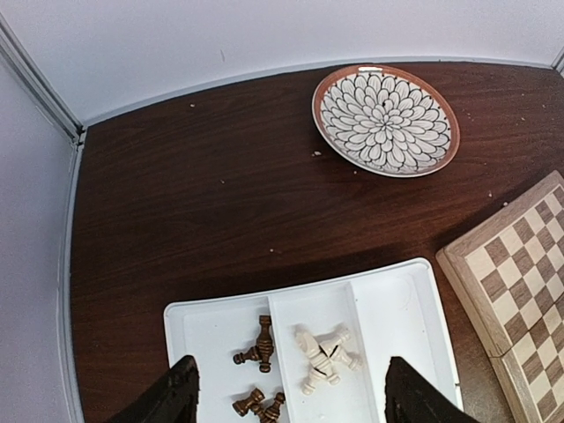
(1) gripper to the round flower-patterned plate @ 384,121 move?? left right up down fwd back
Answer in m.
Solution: 0.129 metres right, 0.053 metres up, 0.351 metres forward
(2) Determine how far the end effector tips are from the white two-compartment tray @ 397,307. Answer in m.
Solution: roughly 0.234 metres
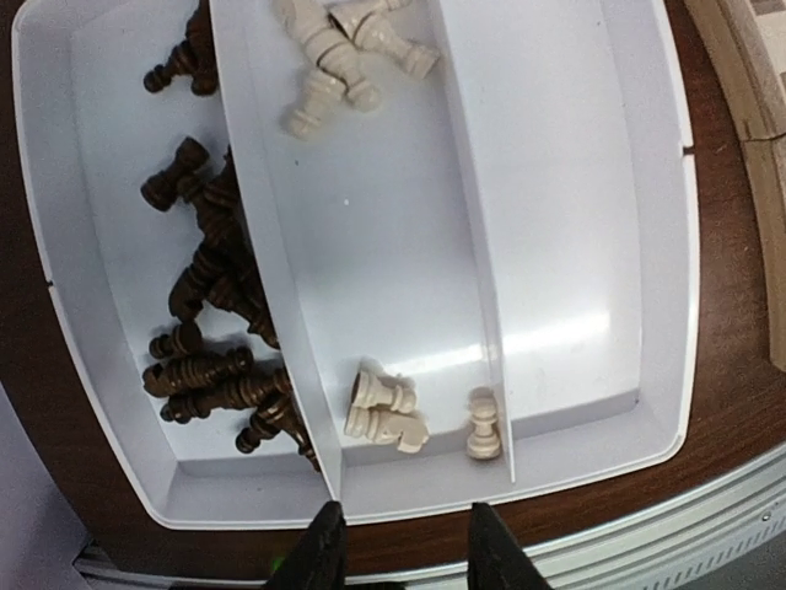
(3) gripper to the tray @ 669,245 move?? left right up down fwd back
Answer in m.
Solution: 0.106 metres right, 0.050 metres up, 0.079 metres forward
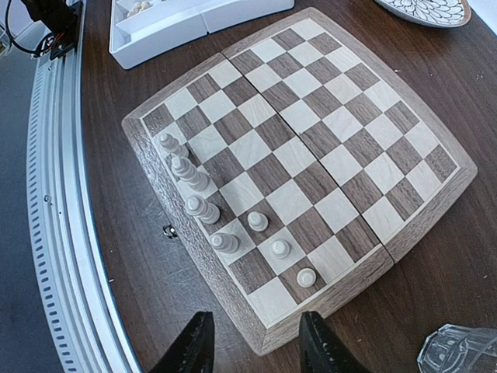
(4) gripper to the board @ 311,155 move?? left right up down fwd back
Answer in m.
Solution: 0.051 metres right, 0.018 metres up, 0.162 metres forward
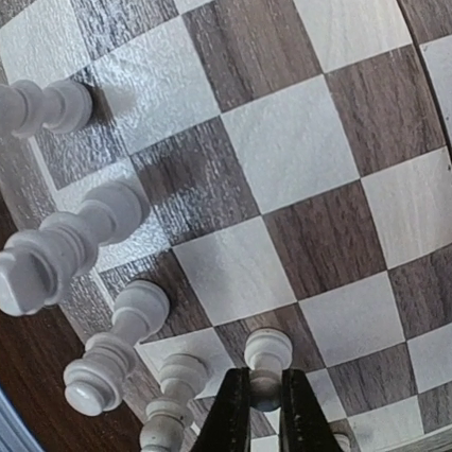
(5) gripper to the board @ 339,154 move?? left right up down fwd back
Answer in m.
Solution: 0.020 metres right, 0.058 metres up, 0.031 metres forward
